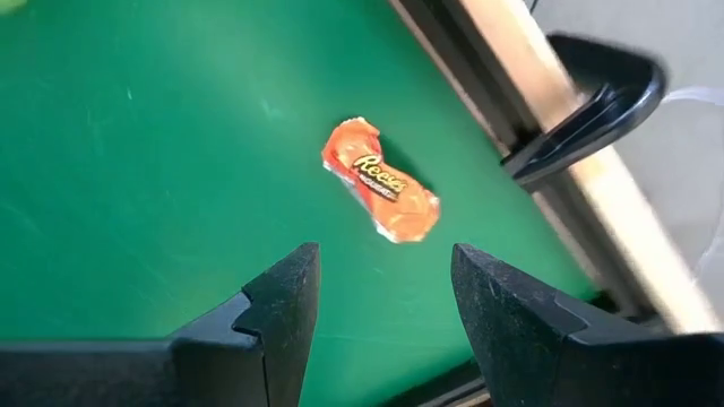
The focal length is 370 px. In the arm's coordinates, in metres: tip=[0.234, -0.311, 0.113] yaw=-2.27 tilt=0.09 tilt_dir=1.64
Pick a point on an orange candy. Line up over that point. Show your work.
Orange candy: pixel (380, 197)
Where the gripper would land: (390, 166)
Error right in the image ~ -0.005 m
Error up in the image ~ -0.016 m
Image right, in the arm's axes = (cos(yaw), sin(yaw)) = (cos(-2.27), sin(-2.27)) = (-0.644, -0.765)
Image up, in the arm's axes = (-sin(yaw), cos(yaw)) = (0.765, -0.644)
Move = error right * image right + error up * image up = -0.005 * (-0.644, -0.765) + (-0.016) * (0.765, -0.644) = (-0.009, 0.014) m
New position = tip + move = (0.234, -0.311) + (-0.009, 0.014) = (0.225, -0.297) m
Distance to move = sqrt((-0.009)**2 + 0.014**2) = 0.017 m
Lined up before moving (within 0.02 m)? 0.017 < 0.02, so yes
